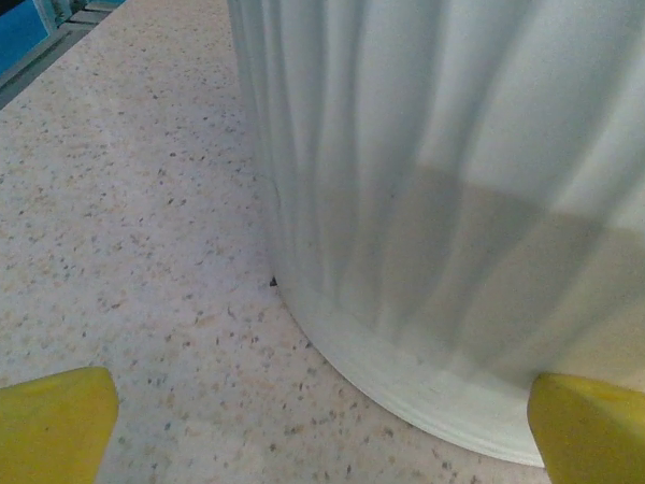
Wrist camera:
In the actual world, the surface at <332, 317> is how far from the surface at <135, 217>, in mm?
126 millimetres
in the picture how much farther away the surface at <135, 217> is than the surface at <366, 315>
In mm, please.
88 millimetres
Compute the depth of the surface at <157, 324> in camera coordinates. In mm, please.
167 millimetres
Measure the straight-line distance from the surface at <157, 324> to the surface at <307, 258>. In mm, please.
83 millimetres
